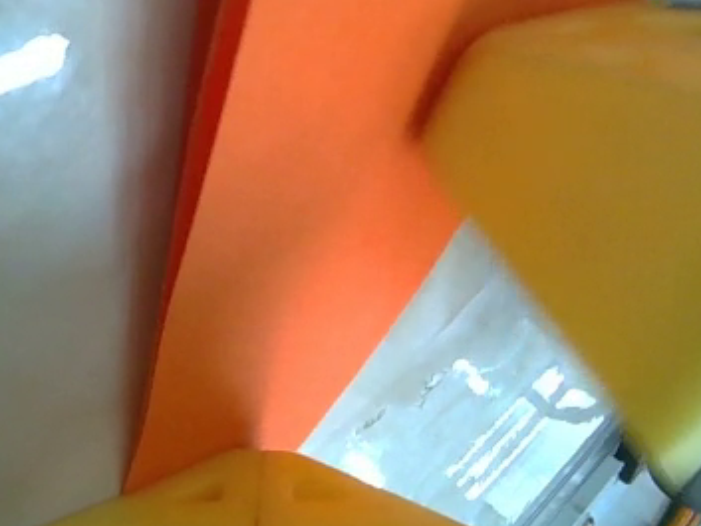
As seen in the photo, which lies farther from the camera: the surface at 138,489 or the surface at 16,257? Format: JSON Answer: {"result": "surface at 138,489"}
Pick the nearer of the surface at 245,417 and the surface at 491,324. Format: JSON Answer: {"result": "surface at 245,417"}
Depth of the surface at 18,409 from the viewer (cm)? Format: JSON Answer: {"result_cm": 6.0}
For this image, determine the depth of the surface at 499,421. Give it in cm. Format: JSON Answer: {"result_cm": 17.8}
Could you work out the distance between the surface at 16,257 and the surface at 138,489 (cm)? Format: JSON Answer: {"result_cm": 3.5}
